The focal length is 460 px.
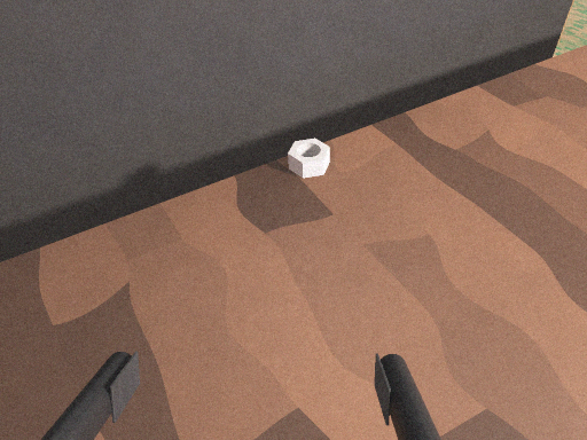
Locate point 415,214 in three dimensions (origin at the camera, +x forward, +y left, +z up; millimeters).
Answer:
(359, -95, 4)

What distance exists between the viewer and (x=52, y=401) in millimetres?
264

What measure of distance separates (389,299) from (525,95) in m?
0.307

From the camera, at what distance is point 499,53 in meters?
0.800

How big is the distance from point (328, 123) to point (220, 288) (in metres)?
0.443

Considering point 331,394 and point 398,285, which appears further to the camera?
point 398,285

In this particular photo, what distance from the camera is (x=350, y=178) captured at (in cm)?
39.4

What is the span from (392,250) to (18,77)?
40.2 cm

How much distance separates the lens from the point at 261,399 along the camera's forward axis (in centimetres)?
25.9

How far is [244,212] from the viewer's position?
370mm

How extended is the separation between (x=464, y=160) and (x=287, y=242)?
18.0 centimetres

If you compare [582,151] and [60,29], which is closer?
[582,151]

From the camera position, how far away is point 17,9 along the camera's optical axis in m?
0.424

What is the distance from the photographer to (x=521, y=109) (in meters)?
0.458

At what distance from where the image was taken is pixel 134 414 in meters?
0.257

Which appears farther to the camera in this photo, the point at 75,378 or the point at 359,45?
the point at 359,45

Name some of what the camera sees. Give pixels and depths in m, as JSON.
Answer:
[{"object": "nut", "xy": [308, 164], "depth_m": 0.388}]

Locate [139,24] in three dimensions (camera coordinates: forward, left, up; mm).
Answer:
(484, 162, 205)
